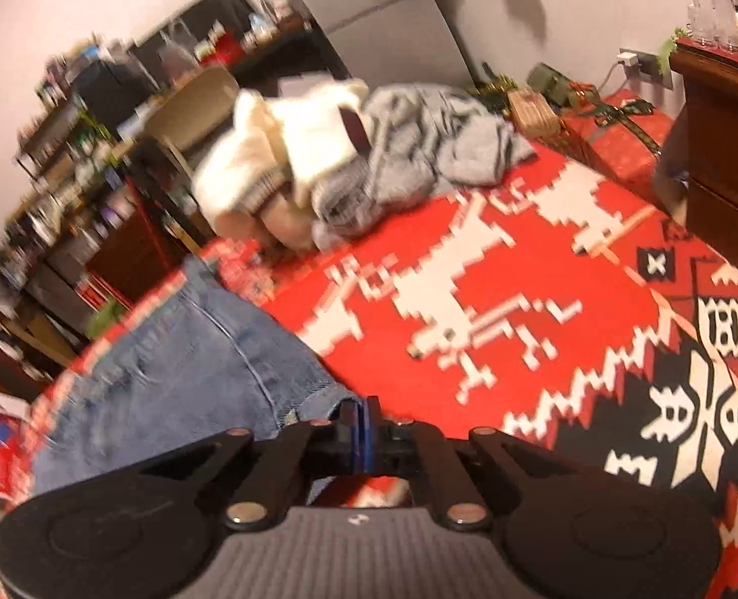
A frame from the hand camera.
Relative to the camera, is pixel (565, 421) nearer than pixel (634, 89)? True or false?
True.
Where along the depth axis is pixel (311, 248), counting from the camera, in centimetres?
33.9 centimeters.
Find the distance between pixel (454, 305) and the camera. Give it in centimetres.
21.3 centimeters.
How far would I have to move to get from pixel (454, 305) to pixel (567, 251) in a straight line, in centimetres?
7.6 centimeters.
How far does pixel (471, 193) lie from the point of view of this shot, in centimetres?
27.4 centimeters.
